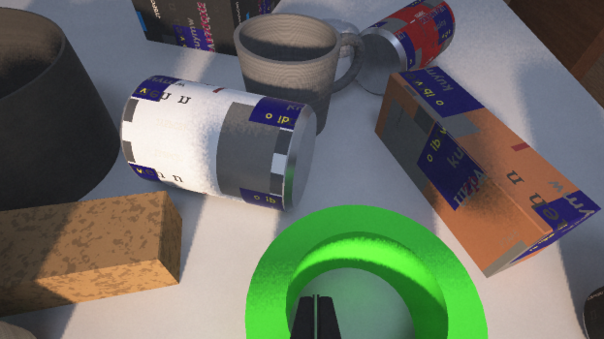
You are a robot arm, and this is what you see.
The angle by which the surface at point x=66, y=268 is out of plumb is 90 deg.
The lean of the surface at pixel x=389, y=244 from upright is 0 deg.
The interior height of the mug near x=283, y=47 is 7.5 cm.
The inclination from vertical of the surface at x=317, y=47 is 5 deg.
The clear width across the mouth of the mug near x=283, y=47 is 7.4 cm.
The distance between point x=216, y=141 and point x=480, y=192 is 16.3 cm.
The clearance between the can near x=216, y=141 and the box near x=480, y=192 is 7.0 cm.
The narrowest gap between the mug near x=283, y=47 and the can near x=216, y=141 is 1.0 cm.
